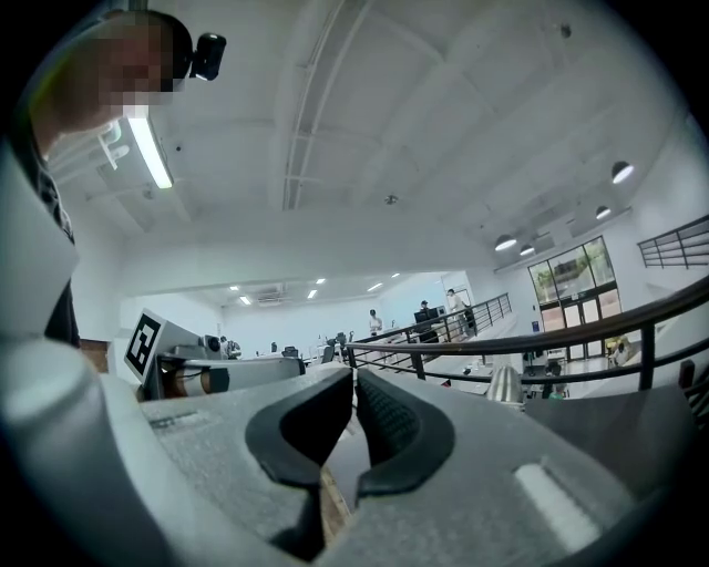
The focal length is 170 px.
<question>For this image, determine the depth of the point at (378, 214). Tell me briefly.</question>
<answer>Looks like 336 cm.</answer>
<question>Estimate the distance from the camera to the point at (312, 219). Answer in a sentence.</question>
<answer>Its depth is about 279 cm.</answer>
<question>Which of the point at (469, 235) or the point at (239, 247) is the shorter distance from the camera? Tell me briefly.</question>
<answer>Looks like the point at (239, 247).</answer>
